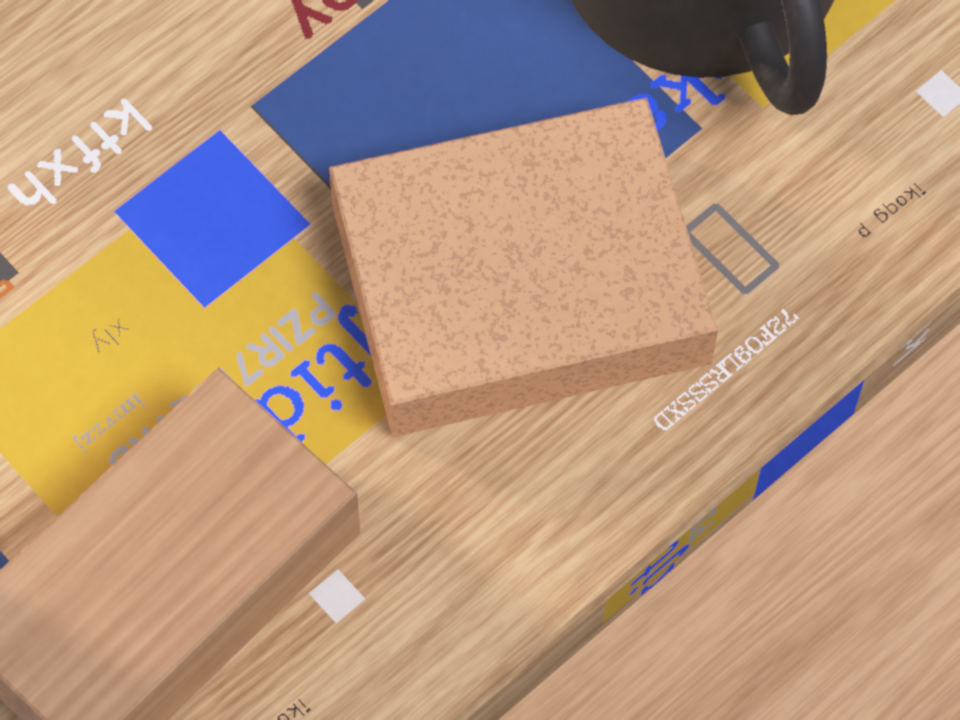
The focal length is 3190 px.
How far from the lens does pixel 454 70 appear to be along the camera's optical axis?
2.987 ft

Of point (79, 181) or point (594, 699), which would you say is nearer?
point (79, 181)

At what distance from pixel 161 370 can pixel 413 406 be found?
0.074 m

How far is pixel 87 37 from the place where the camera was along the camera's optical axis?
2.997ft

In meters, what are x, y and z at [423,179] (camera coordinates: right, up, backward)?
(-0.015, 0.049, -0.869)

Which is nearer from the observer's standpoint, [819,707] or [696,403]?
[696,403]

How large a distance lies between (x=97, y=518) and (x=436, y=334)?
4.07 inches

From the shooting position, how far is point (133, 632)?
81.0 cm

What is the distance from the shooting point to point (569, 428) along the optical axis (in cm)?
86.7

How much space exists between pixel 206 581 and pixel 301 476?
0.037 metres

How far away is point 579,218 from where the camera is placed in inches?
34.06

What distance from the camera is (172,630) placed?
810 mm

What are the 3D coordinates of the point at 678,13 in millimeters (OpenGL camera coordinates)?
(55, 95, -878)

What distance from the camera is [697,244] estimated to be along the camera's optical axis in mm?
890

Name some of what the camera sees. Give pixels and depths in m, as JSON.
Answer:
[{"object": "box", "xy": [521, 266], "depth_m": 0.859}]

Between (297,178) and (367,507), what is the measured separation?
0.330 ft

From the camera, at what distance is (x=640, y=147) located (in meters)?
0.874

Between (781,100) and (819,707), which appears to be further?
(819,707)
